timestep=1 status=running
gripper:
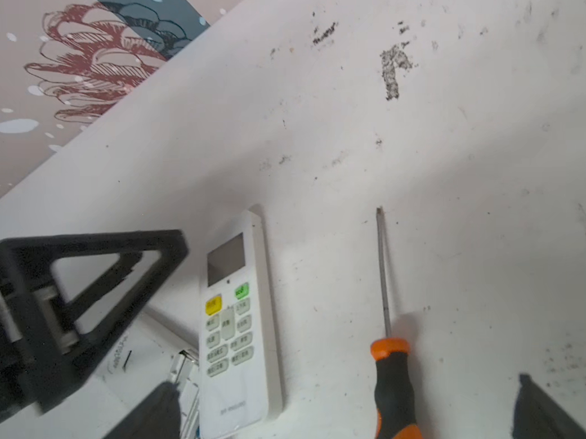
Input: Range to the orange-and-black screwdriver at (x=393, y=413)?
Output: roughly 16.7 cm
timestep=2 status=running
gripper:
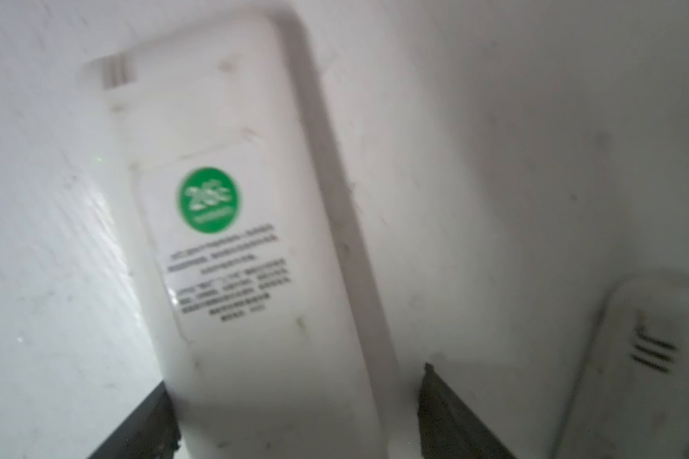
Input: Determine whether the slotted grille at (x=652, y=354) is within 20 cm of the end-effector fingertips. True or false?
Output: true
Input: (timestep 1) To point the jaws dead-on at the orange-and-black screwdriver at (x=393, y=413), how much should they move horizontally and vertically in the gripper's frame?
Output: 2.2 cm right, 7.2 cm down
